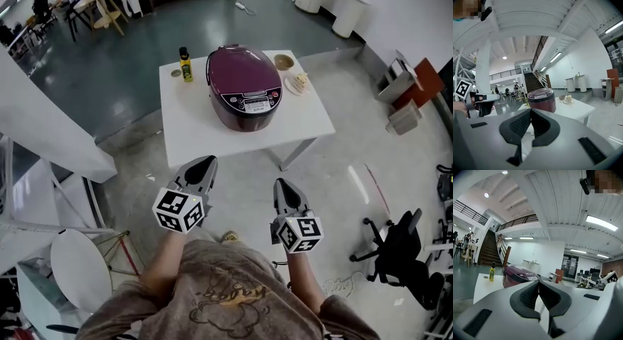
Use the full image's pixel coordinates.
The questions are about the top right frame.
Measured from the camera, the spot at [561, 73] sits behind the cooker at [541, 99] by 3.18m.
The segment joining the spot at [561, 73] and the cooker at [541, 99] has a length of 3.75m.
The range from the camera to the spot at [511, 41] is 4.06m.
The spot at [551, 43] appears at a camera distance of 1.85m.
